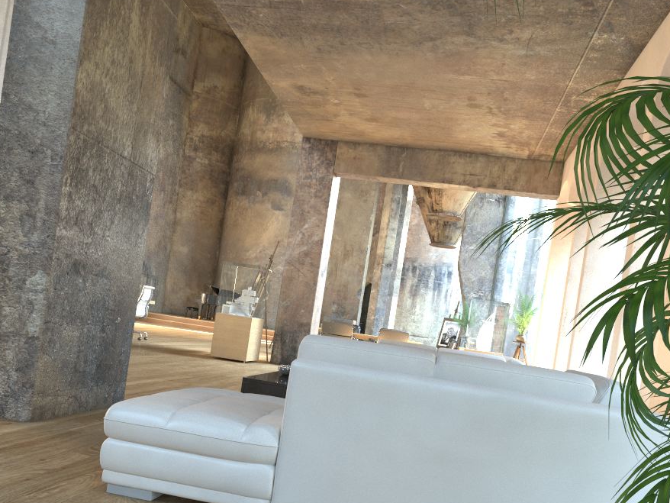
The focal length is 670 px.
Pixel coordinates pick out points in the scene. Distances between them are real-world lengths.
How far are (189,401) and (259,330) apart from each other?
8208 millimetres

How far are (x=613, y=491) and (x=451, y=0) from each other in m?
5.25

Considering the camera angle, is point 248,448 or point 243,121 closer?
point 248,448

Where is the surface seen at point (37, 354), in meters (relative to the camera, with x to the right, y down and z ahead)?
(-1.63, 0.56, 3.61)

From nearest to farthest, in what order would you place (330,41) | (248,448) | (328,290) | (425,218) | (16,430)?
(248,448) → (16,430) → (330,41) → (328,290) → (425,218)

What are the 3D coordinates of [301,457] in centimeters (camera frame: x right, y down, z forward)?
(-12, 75, 237)

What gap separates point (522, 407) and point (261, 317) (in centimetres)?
3403

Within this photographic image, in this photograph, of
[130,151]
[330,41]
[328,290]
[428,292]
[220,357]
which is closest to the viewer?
[130,151]

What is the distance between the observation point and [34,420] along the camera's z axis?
11.9ft

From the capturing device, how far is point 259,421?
2506 millimetres

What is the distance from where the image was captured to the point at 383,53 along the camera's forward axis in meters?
7.82

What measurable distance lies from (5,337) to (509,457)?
2.80m

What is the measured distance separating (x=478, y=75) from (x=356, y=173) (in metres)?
3.66

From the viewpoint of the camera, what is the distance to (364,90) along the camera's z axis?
29.6 ft

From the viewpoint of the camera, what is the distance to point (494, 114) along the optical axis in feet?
30.2

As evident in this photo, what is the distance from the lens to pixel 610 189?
26.1 ft

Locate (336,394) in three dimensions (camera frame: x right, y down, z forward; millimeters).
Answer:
(4, 514, 2379)

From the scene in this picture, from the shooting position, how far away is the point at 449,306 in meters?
24.4

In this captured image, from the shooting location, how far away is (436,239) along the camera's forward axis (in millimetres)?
20244

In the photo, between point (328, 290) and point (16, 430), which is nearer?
point (16, 430)

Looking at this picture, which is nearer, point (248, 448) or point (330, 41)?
point (248, 448)

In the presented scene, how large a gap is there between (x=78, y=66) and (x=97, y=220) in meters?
0.87

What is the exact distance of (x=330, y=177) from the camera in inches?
451
